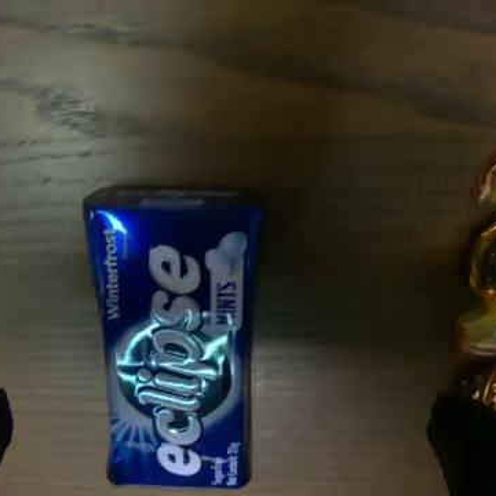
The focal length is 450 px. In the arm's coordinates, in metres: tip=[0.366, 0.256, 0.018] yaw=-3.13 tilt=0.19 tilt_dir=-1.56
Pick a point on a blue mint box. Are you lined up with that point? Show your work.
Blue mint box: pixel (179, 338)
Spot straight below the gripper: (226, 390)
Gap right in the picture: about -0.011 m
Gap up in the picture: about 0.012 m
Picture right, in the arm's axes = (cos(yaw), sin(yaw)) = (cos(-3.13), sin(-3.13)) = (-1.000, -0.012)
Picture up, in the arm's axes = (-sin(yaw), cos(yaw)) = (0.012, -1.000)
Move = gap right * picture right + gap up * picture up = -0.011 * (-1.000, -0.012) + 0.012 * (0.012, -1.000) = (0.011, -0.012) m
Target = tip + move = (0.366, 0.256) + (0.011, -0.012) = (0.377, 0.244) m
Length of the move = sqrt(0.011^2 + (-0.012)^2) = 0.016 m
Lined up (within 0.02 m)? 0.016 < 0.02, so yes
